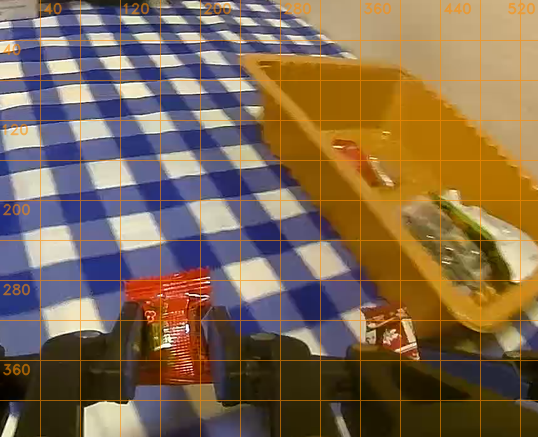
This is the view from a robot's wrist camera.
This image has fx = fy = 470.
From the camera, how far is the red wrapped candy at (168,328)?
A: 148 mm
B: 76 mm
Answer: A
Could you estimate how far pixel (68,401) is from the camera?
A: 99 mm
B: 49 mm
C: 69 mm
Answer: C
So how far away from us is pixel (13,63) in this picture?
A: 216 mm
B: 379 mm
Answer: B
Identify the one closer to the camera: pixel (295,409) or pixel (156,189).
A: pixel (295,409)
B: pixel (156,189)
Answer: A
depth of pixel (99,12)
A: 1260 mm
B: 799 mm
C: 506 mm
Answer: C
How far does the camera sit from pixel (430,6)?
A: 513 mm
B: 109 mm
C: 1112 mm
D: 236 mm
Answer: A
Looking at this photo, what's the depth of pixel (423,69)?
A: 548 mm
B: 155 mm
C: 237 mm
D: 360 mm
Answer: A
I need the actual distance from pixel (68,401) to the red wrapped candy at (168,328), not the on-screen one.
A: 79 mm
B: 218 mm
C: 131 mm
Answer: A
